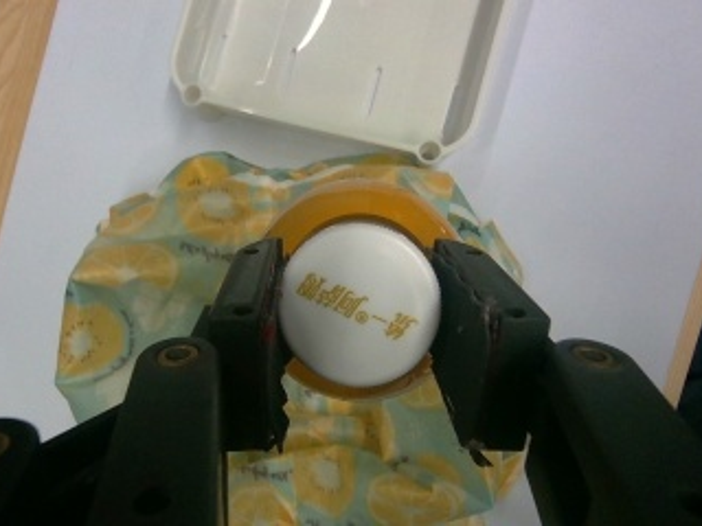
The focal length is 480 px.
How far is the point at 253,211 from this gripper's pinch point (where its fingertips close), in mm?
169

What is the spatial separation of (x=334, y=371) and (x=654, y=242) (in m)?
0.31

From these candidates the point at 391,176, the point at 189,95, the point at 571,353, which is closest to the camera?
the point at 571,353

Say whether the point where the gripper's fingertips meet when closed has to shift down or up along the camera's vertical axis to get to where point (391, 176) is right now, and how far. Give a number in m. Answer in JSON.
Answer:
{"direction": "up", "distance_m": 0.055}

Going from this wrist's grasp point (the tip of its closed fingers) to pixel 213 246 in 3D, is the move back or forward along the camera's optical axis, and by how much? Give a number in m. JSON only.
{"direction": "forward", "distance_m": 0.147}

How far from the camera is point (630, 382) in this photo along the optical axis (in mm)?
68

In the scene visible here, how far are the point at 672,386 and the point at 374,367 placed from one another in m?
0.31

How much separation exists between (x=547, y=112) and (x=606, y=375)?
303 millimetres

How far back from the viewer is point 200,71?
341 mm

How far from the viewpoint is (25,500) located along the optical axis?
52 mm

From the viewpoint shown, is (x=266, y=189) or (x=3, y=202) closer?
(x=266, y=189)

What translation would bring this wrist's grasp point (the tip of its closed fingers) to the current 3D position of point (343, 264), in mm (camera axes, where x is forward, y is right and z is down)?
(-23, -2, -7)

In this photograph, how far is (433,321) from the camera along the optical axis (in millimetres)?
93

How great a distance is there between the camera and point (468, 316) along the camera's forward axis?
0.08 m

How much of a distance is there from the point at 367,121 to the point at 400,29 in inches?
2.69

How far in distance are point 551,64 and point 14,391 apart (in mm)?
466

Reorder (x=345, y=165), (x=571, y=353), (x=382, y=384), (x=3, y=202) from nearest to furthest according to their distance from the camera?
(x=571, y=353)
(x=382, y=384)
(x=345, y=165)
(x=3, y=202)

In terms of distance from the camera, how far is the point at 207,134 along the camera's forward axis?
0.35m

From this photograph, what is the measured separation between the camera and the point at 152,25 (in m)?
0.35

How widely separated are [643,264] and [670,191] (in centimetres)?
5.0

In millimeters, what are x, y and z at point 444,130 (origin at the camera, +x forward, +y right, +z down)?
(332, 63, -91)

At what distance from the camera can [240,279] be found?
0.289 feet

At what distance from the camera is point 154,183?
35.1 cm

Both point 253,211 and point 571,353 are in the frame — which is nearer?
point 571,353

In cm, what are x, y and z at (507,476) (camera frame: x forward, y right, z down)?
(29.5, 9.4, 12.9)

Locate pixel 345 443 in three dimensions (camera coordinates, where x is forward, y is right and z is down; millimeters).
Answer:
(287, -4, 109)

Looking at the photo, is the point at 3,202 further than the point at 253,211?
Yes
